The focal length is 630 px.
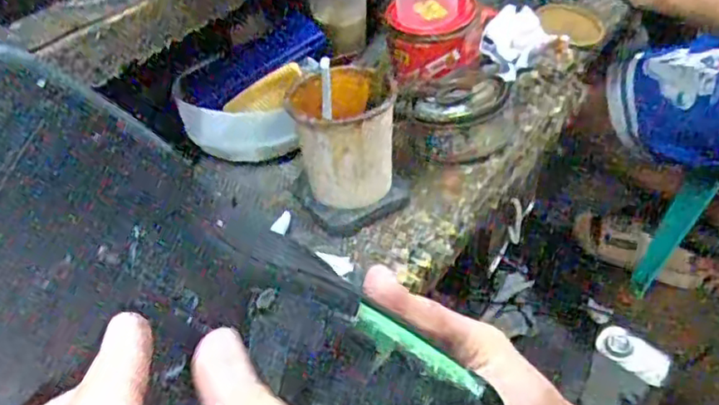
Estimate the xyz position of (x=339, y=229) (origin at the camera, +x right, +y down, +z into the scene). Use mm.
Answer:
(-17, 24, 565)

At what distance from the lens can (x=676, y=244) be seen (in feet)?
3.94

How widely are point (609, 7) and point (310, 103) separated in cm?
58.4

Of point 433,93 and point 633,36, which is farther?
point 633,36

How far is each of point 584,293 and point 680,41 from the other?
0.51 m

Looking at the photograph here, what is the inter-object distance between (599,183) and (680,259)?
9.42 inches

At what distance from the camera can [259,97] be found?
60.3 centimetres

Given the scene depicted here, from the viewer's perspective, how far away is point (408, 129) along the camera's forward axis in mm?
605

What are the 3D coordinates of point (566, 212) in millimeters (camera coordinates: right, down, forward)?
(405, 19, 1235)

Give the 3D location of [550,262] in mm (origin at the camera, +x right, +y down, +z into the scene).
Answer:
(379, 120, 1256)

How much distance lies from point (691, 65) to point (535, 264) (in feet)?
1.55

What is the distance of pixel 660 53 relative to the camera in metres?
0.96

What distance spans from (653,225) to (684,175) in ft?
0.47

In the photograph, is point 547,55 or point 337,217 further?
point 547,55

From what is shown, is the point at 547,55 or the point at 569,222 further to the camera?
the point at 569,222

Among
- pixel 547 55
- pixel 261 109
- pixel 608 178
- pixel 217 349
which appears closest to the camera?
pixel 217 349

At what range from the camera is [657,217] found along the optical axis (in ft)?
3.87

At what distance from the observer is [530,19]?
2.347 ft

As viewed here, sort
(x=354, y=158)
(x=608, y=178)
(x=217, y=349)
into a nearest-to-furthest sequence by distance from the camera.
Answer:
(x=217, y=349), (x=354, y=158), (x=608, y=178)

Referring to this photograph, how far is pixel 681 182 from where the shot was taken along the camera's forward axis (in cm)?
109.9

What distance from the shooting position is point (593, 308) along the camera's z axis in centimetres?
123.4

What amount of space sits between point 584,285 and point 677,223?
0.21m

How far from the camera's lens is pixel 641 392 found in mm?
945
